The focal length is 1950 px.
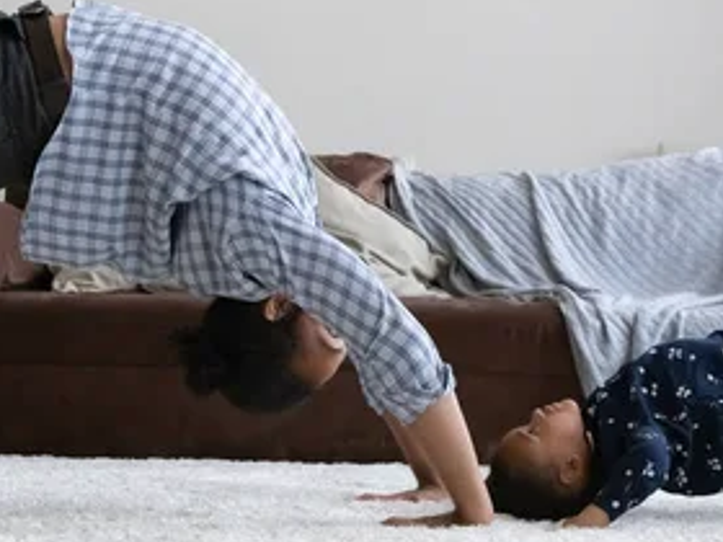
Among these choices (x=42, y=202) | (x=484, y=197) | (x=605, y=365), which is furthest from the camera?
(x=484, y=197)

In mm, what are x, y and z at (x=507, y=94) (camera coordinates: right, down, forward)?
(485, -587, 6445)

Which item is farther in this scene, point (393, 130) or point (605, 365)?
point (393, 130)

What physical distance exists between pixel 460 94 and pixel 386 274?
212cm

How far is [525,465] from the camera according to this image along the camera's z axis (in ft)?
9.08

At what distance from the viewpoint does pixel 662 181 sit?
4.80 metres

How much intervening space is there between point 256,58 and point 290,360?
3.83 meters

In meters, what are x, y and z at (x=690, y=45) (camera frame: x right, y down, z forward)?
(1.10, -0.75, 6.46)

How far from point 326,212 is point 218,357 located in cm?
181

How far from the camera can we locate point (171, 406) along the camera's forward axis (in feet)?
13.3

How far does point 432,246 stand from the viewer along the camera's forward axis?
15.4 feet

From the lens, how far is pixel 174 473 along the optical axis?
3535 mm

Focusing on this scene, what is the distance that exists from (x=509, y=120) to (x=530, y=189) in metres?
1.67

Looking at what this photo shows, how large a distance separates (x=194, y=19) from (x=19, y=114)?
3894mm

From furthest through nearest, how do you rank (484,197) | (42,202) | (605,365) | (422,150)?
(422,150) → (484,197) → (605,365) → (42,202)

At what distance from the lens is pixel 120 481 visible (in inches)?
132

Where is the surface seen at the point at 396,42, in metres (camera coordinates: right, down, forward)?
(0.12, -0.76, 6.45)

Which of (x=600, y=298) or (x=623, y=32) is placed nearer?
(x=600, y=298)

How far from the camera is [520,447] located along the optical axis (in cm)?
278

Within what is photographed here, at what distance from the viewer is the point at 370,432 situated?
4032 millimetres

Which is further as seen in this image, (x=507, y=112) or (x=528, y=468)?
(x=507, y=112)

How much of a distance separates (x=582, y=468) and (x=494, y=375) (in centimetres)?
127

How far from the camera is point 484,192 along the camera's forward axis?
4.81 metres
